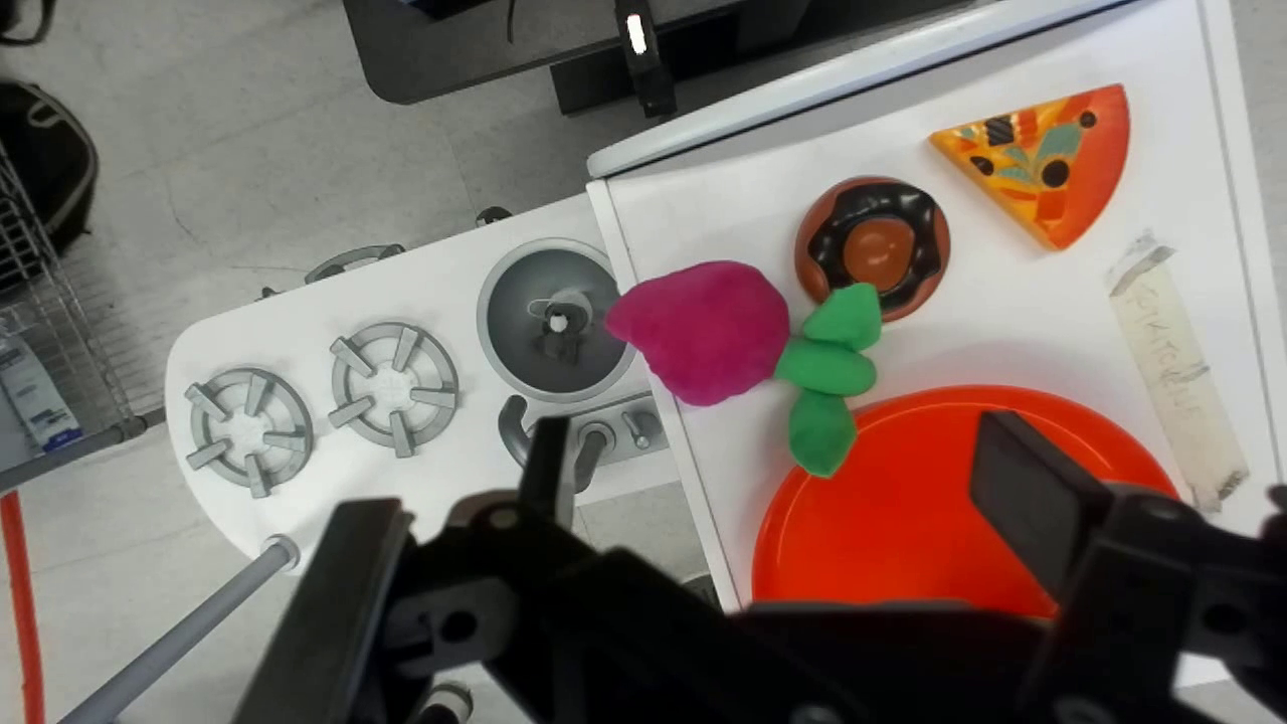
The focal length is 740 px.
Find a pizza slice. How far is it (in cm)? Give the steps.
Position in the image: (1039, 154)
Edge pixels: (1025, 108), (1063, 248)
Size in pixels = sqrt((1063 - 1025)^2 + (248 - 108)^2) = 145 px
Real size ≈ 5.6 cm
Depth = focal length * real size / size in pixels = 740 * 5.6 / 145 = 28.6 cm
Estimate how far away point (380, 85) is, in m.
0.428
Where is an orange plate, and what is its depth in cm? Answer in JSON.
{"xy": [878, 536], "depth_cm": 33.6}
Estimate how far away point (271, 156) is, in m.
1.180
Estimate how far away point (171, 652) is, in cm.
62.9
